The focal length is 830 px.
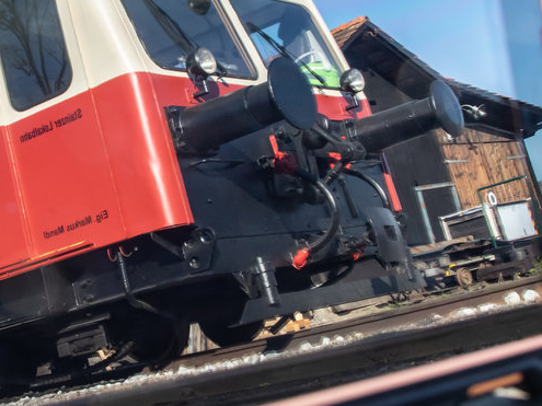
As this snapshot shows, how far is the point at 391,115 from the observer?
16.6 ft

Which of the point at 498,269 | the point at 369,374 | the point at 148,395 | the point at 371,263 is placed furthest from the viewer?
the point at 498,269

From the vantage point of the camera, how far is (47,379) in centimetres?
497

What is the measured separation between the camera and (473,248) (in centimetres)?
750

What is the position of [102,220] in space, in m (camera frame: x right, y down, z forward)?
(-0.87, 0.09, 4.19)

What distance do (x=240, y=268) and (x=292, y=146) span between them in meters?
0.83

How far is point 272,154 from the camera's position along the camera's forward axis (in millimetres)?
4726

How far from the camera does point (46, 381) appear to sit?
4947 mm

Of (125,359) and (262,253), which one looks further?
(125,359)

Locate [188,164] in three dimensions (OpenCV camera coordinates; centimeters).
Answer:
(-43, -20, 429)

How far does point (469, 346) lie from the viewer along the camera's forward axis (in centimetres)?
395

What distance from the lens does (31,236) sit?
4396 millimetres

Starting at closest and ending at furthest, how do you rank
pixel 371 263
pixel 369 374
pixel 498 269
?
1. pixel 369 374
2. pixel 371 263
3. pixel 498 269

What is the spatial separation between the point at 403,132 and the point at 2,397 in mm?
3042

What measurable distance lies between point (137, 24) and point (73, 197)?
1066 millimetres

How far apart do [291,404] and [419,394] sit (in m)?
0.29

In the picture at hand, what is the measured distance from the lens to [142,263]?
417 cm

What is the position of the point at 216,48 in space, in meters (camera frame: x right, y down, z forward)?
(-0.36, -1.00, 5.31)

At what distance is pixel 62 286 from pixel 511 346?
287cm

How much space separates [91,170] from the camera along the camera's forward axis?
4288 mm

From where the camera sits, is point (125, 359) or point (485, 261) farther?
point (485, 261)

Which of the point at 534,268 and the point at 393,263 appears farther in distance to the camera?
the point at 534,268

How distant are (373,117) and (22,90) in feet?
6.97
